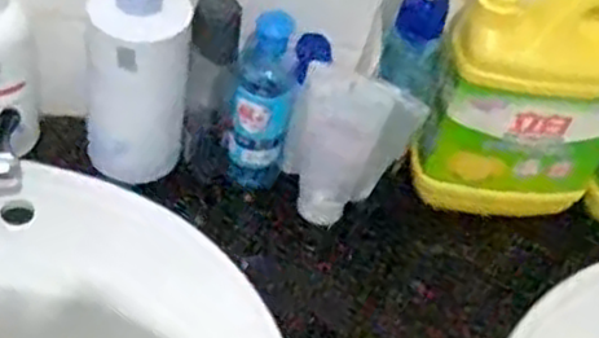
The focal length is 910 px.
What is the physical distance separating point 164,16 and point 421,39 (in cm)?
19.2

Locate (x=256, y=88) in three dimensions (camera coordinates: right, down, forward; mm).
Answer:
(-37, -66, 766)

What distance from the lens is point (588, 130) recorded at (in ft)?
2.446

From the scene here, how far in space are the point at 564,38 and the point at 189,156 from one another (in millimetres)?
310

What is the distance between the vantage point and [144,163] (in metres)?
0.769

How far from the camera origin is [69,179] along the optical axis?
744 millimetres

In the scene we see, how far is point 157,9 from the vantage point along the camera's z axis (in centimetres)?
68.0

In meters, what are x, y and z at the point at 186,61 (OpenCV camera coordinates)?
(-0.090, -0.085, 0.728)

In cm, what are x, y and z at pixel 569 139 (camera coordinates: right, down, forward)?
(20.8, -2.2, 75.1)

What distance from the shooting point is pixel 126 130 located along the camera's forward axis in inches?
28.69

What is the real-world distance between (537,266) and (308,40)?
31.1 cm

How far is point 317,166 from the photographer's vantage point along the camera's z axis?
75.8cm

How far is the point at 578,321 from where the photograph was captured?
0.746m

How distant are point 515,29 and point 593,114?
0.090 meters

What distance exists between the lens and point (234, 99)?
29.85 inches

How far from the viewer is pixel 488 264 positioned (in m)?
0.884

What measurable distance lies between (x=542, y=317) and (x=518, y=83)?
0.183 metres
